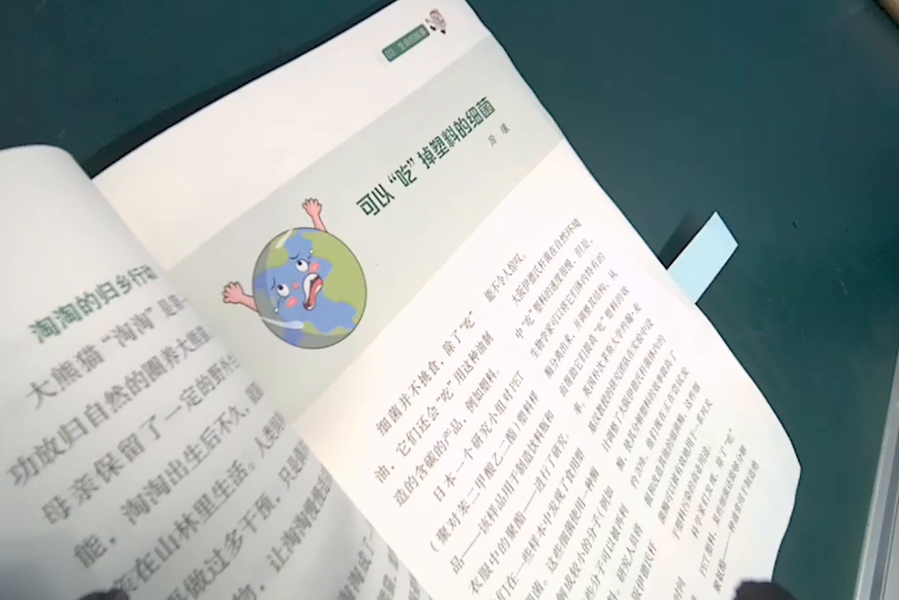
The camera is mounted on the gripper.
### What's the camera's distance to the light blue sticky note @ (712, 247) (meters)?
Its depth is about 0.285 m.

### Is the light blue sticky note @ (712, 247) located at the right of the gripper, in this picture? Answer yes or no.
yes

